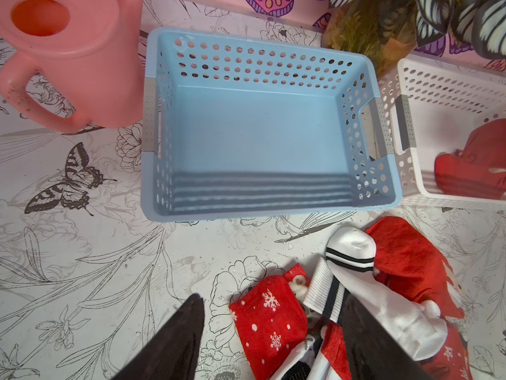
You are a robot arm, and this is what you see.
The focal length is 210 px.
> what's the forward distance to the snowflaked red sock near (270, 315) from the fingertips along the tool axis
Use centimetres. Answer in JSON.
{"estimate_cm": 9.8}
